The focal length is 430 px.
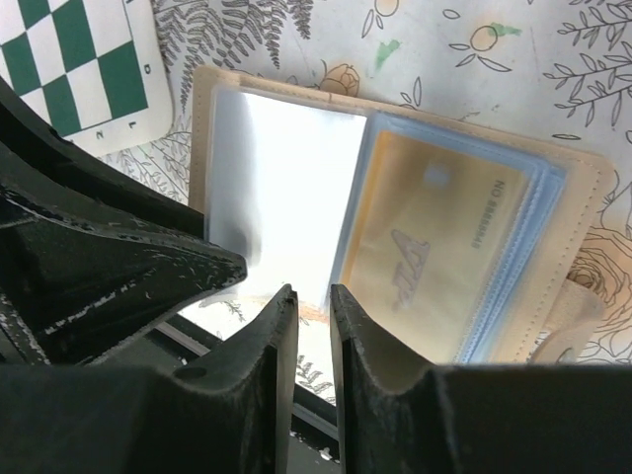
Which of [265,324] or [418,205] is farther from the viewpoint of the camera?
[418,205]

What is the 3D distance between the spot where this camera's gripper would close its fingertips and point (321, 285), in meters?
0.047

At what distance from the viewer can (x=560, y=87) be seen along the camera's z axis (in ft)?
0.441

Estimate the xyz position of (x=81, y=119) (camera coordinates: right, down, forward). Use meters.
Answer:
(-0.154, -0.077, 0.280)

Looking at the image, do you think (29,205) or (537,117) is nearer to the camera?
(29,205)

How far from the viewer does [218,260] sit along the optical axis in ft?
0.555

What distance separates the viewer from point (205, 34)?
0.679 ft

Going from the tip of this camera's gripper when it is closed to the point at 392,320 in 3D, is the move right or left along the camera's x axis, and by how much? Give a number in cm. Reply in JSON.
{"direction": "right", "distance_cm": 3.3}

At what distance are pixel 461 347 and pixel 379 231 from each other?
56 mm

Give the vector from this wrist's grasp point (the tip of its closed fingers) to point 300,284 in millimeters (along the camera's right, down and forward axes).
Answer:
(-6, 2, 49)

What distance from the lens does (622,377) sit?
0.108 feet

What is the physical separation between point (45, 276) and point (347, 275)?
112 mm

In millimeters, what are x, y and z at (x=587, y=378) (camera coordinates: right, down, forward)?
(21, 11, 33)

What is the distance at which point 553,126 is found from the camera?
0.453 ft

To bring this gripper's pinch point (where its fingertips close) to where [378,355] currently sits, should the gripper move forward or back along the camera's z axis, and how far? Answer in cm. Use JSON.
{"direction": "back", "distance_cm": 6.4}

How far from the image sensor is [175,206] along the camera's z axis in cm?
17.5

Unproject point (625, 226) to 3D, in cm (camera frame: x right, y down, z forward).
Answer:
(9.8, -0.3, 13.3)

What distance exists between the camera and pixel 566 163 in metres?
0.138

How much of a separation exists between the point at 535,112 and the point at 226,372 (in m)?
0.127

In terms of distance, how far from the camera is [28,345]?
13.2 cm

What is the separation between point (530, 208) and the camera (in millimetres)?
145

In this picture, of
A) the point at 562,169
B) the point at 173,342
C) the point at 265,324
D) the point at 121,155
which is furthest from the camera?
the point at 173,342

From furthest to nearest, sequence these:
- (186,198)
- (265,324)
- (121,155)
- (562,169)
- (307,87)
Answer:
(121,155) → (186,198) → (307,87) → (562,169) → (265,324)

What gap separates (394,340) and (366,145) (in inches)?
3.56

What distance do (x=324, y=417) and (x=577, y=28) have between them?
0.204 m

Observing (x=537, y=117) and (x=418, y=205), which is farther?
(x=418, y=205)

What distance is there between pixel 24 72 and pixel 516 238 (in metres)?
0.341
